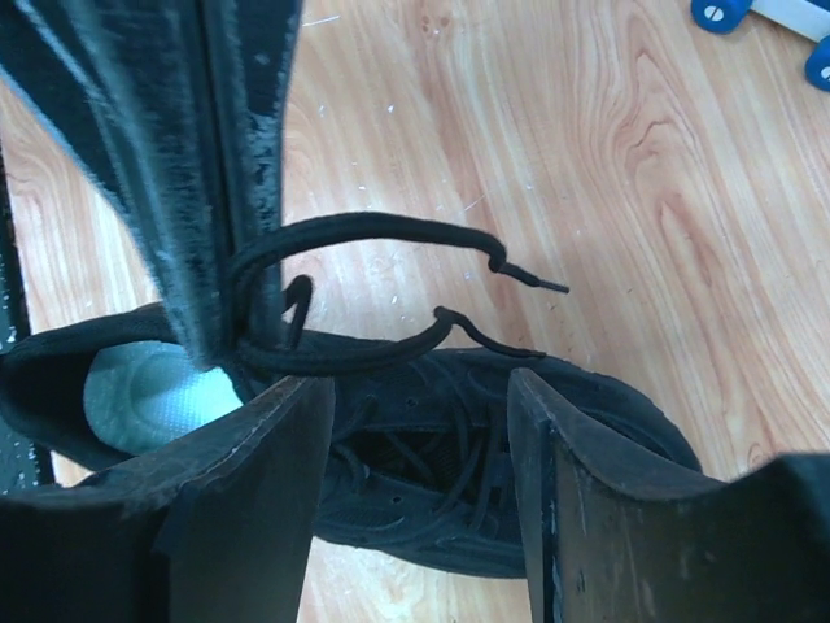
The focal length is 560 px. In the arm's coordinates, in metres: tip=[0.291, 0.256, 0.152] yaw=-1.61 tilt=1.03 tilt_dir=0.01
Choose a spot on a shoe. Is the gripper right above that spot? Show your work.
Shoe: pixel (96, 388)
Spot straight below the gripper: (440, 381)
Offset right in the image ≈ -0.157 m
Offset up in the image ≈ -0.002 m
Image right, in the arm's axes = (cos(yaw), sin(yaw)) = (cos(-1.61), sin(-1.61)) = (-0.039, -0.999)
Image up, in the arm's axes = (-sin(yaw), cos(yaw)) = (0.999, -0.039)
Move = offset right × image right + offset up × image up = -0.157 × (-0.039, -0.999) + (-0.002) × (0.999, -0.039) = (0.004, 0.157) m
Goal = tip + move = (0.291, 0.256) + (0.004, 0.157) = (0.295, 0.413) m
Length of the move = √(0.004² + 0.157²) = 0.157 m
Lined up (within 0.02 m)? 0.157 ≥ 0.02, so no
